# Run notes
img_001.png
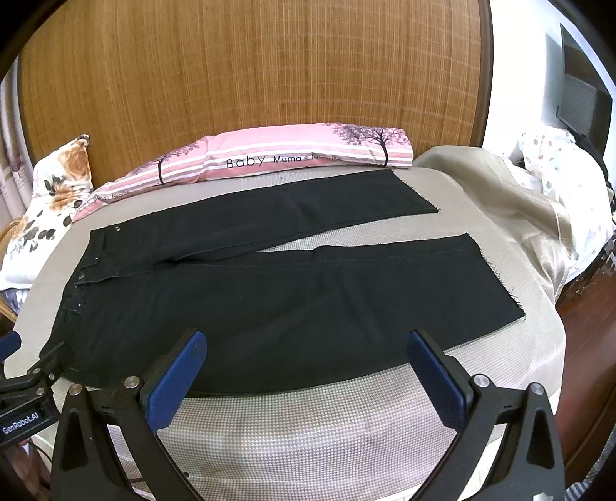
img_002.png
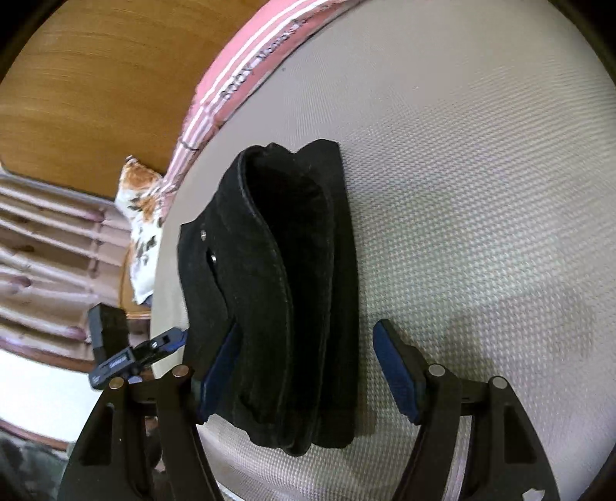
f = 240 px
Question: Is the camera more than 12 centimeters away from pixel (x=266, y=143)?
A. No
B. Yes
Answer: B

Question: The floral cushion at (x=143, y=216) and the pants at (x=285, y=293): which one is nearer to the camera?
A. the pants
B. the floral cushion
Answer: A

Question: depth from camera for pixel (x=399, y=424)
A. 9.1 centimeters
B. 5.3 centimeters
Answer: A

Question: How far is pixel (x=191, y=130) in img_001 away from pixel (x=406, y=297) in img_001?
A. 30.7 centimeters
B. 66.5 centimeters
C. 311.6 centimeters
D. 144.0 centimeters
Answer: B

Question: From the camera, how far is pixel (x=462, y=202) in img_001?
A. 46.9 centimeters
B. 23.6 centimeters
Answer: A

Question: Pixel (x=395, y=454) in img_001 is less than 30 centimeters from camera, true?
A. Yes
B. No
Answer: A

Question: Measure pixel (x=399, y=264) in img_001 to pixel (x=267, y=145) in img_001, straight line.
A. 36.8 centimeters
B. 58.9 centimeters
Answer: A

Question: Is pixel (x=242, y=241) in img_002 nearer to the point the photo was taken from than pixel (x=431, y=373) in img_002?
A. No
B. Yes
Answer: A

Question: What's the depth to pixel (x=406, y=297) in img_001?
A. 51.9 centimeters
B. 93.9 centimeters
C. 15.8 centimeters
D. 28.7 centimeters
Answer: D

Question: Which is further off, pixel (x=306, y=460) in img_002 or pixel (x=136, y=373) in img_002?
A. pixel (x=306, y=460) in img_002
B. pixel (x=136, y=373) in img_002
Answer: B

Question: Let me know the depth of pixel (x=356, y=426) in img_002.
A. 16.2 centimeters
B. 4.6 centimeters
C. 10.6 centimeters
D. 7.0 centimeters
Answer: C

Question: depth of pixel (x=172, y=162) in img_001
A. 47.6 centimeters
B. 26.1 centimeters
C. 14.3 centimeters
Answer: A

